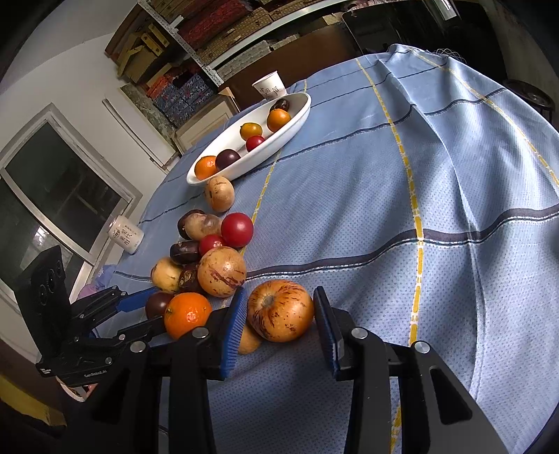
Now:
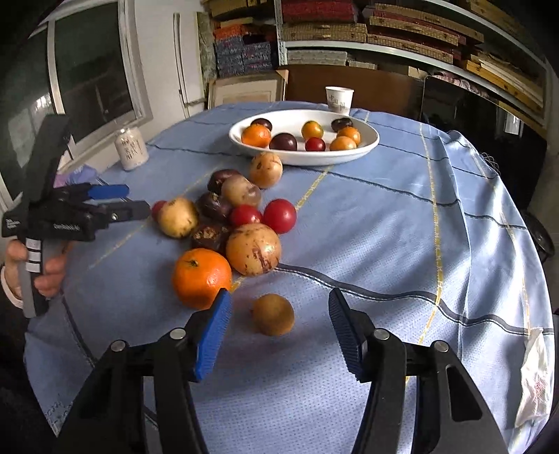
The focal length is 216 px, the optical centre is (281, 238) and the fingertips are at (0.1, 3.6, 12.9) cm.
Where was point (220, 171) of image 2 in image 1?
[182, 218]
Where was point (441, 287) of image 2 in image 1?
[418, 216]
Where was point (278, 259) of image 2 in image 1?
[242, 270]
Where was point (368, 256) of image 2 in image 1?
[330, 221]
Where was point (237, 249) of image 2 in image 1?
[201, 279]
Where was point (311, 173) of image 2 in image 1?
[263, 170]
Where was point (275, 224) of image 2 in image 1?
[234, 240]
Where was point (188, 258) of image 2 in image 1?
[166, 309]
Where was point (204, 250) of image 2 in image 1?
[176, 296]
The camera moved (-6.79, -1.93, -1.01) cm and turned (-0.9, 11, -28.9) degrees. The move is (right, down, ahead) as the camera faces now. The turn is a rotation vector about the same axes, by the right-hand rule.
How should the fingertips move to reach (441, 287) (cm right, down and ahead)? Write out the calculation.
Same point in image 1: (418, 216)
Lens distortion: too large to triangulate
Depth by eye ≈ 13.7 cm
Right of the camera ≈ 13.1 cm
Down from the camera ≈ 4.1 cm
From the fingertips = (right, down, depth) - fingertips = (13.1, 4.1, 13.7) - (0.1, 3.6, 12.9) = (13.0, 0.5, 0.8) cm
Would the fingertips close on that exact spot? no
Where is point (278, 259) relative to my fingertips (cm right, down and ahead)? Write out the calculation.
Same point in image 1: (242, 270)
Lens distortion: small
Without the rotation = (242, 270) rotated by (0.9, -11, 28.9) degrees = (188, 234)
Shift in x = 188 - 278 = -90 px
Pixels from centre = 188 - 281 = -93 px
Depth = (focal length × move right - pixels from centre × move ahead) / shift = (216 × (-6.79) - (-93) × (-1.01)) / (-90) = (-1466.64 - 93.93) / (-90) = -1560.57 / (-90) = 17.3 cm
Right of the camera = (x - centre x) × depth / focal length = (278 - 281) × 17.3 / 216 = -0.2 cm
Down from the camera = (y - centre y) × depth / focal length = (259 - 238) × 17.3 / 216 = 1.7 cm
From the fingertips = (right, down, depth) - fingertips = (-0.2, 1.7, 17.3) - (0.1, 3.6, 12.9) = (-0.3, -1.9, 4.4) cm
Would the fingertips close on that exact spot? no
